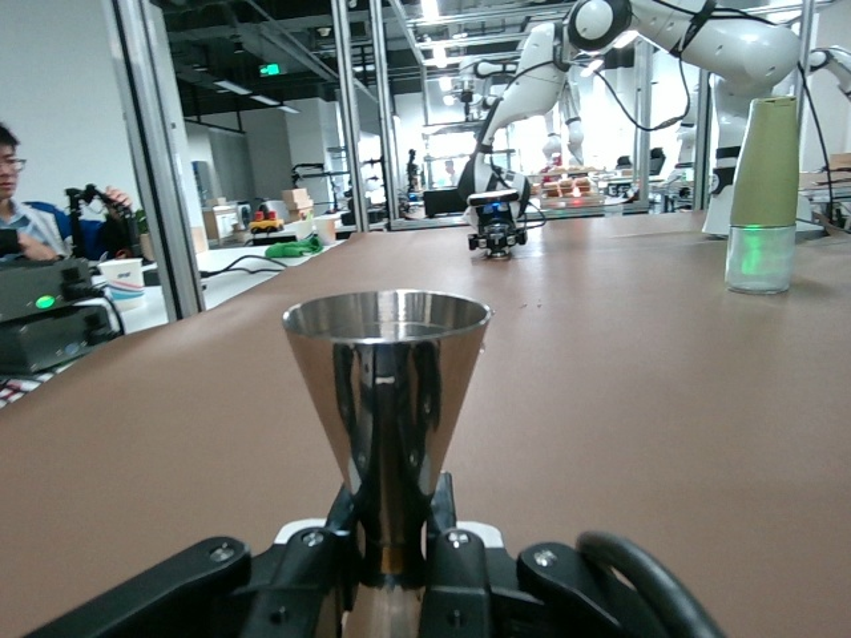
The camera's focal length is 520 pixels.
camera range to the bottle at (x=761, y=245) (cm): 63.2
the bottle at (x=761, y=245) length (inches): 9.0
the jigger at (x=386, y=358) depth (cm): 10.3
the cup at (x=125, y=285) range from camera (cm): 94.8
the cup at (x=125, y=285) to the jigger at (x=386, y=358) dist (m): 1.014
